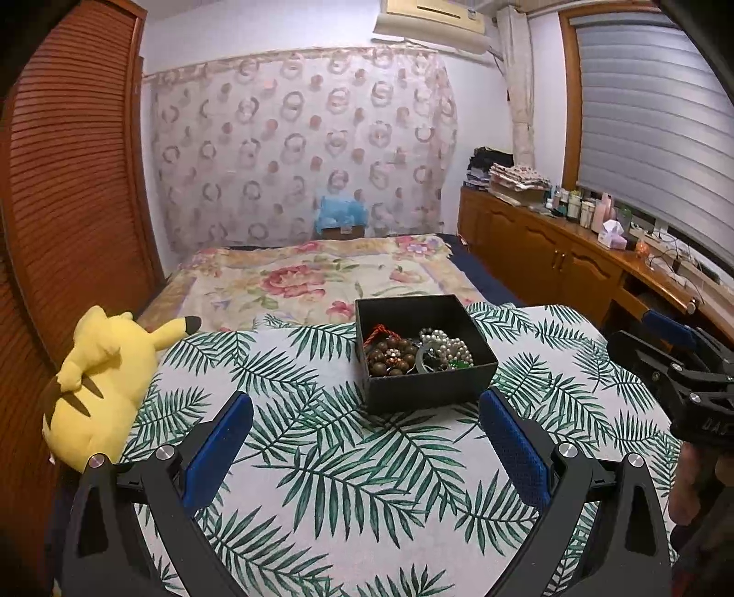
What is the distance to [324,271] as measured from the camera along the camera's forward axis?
1191 millimetres

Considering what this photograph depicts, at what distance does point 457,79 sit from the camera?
1.552 meters

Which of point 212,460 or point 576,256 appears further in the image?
point 576,256

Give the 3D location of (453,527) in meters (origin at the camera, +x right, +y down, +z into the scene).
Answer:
(0.069, 0.171, 0.169)

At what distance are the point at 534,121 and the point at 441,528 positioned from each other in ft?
7.934

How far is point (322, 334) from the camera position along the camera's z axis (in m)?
0.372

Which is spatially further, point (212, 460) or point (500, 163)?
point (500, 163)

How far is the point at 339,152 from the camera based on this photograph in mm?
1796

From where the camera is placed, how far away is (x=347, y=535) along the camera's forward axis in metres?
0.168

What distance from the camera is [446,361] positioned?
30.8cm

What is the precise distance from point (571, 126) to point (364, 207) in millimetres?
1687

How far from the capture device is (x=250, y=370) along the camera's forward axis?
314 millimetres

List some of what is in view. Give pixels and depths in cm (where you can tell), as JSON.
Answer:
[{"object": "red cord", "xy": [375, 331]}, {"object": "black box", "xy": [423, 352], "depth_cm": 30.7}, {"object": "box held brown wooden beads", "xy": [388, 357]}]

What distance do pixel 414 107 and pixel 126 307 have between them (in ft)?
7.069

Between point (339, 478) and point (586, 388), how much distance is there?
320 mm

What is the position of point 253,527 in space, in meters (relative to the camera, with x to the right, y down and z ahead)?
(-0.091, 0.172, 0.165)

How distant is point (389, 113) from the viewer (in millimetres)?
1673

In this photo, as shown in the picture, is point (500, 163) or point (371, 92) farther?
point (500, 163)
